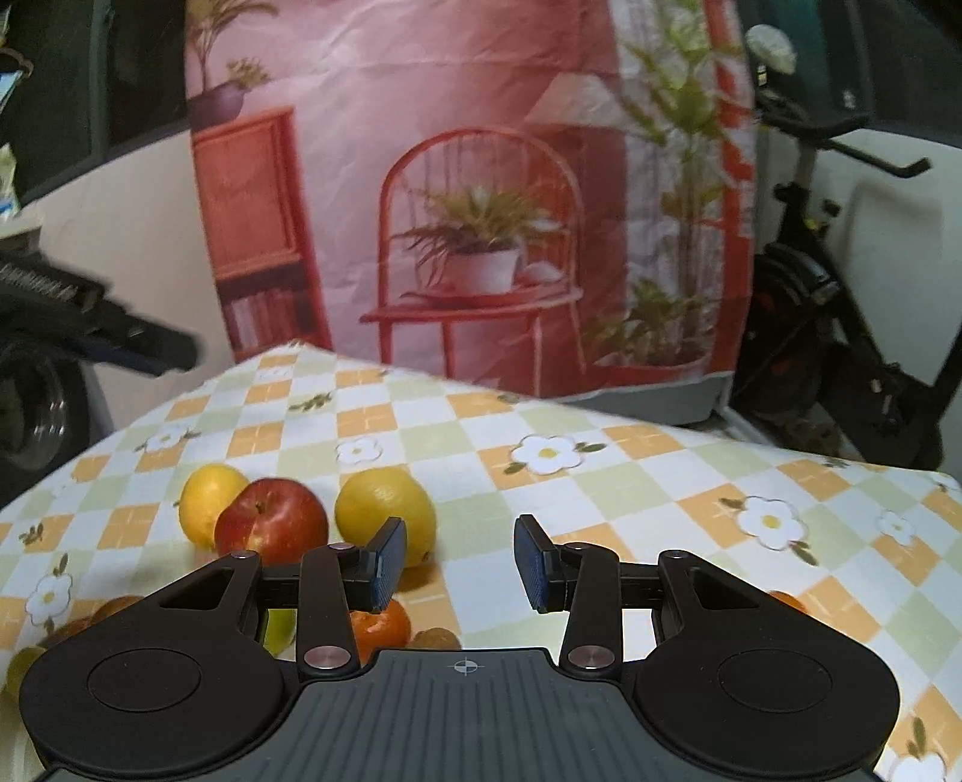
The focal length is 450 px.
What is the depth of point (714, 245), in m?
0.90
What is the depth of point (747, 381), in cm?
111.7
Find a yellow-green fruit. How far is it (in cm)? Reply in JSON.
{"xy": [376, 495], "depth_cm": 24.1}
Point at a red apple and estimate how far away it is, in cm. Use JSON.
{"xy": [278, 520], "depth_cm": 22.1}
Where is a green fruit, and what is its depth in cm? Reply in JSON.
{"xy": [282, 620], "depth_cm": 18.4}
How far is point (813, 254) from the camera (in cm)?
80.1
